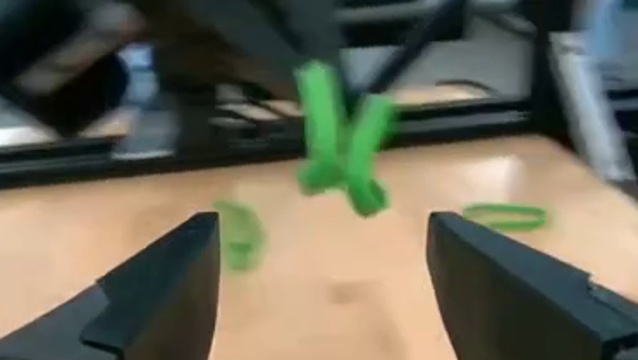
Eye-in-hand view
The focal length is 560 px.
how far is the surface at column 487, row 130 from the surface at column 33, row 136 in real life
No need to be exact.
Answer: around 507 millimeters
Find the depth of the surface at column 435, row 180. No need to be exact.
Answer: around 524 millimeters
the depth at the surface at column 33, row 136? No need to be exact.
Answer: around 619 millimeters
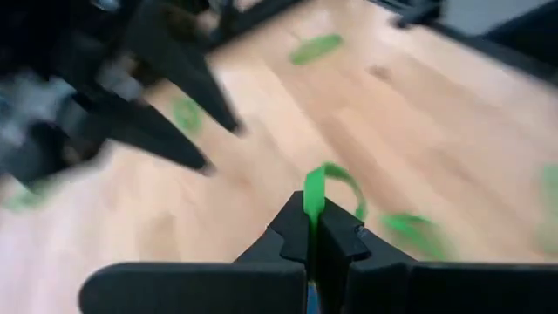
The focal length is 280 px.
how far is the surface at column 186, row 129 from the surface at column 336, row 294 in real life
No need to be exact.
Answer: around 372 millimeters
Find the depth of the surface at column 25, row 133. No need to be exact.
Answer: around 160 millimeters
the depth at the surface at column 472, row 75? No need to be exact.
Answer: around 281 millimeters
